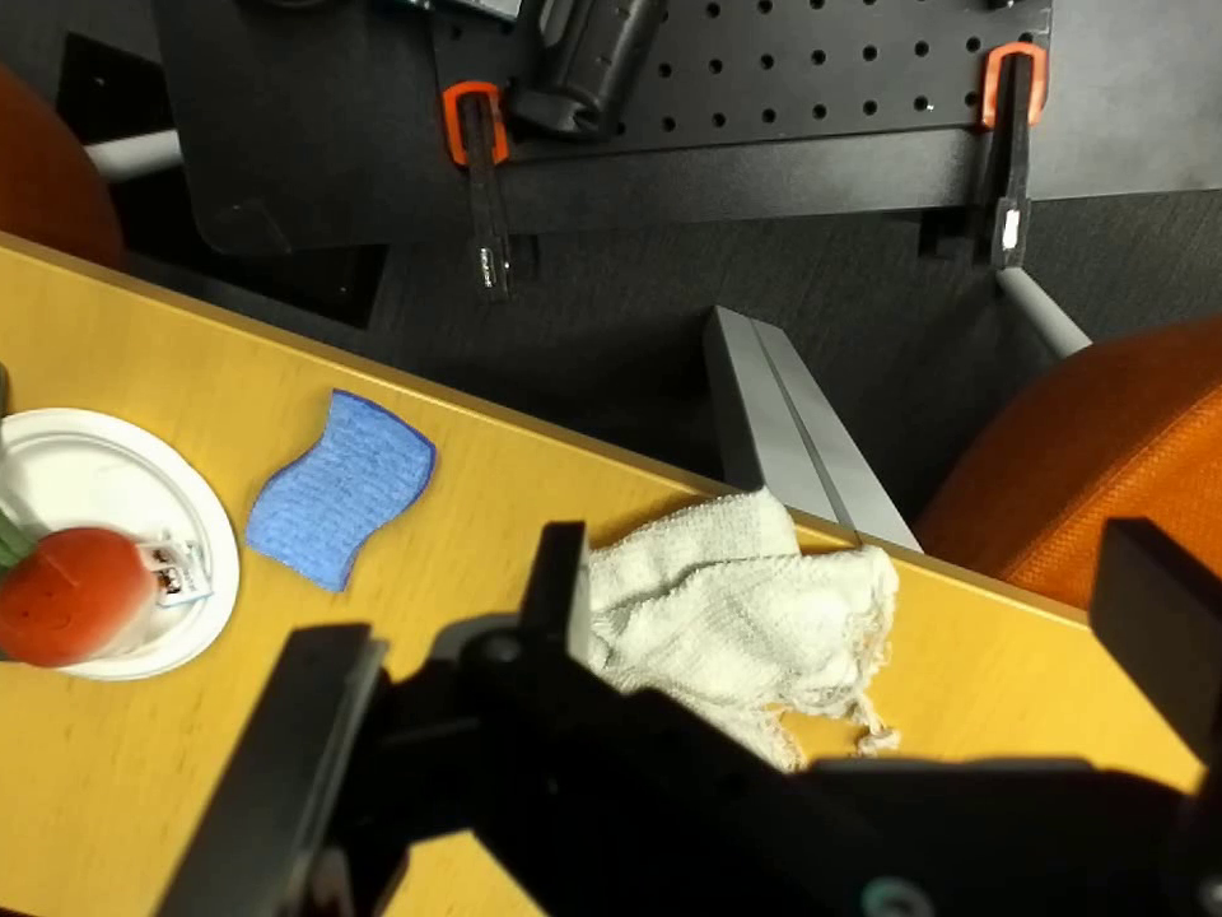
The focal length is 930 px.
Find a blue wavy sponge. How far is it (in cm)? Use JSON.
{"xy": [343, 489], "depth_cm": 53.6}
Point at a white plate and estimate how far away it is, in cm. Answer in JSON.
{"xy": [203, 510], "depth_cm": 54.7}
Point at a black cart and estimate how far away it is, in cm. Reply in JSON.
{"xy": [756, 180], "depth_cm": 48.9}
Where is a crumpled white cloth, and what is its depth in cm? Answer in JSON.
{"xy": [744, 611], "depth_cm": 54.0}
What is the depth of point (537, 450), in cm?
54.2
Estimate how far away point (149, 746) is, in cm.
60.5
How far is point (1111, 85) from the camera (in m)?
0.476
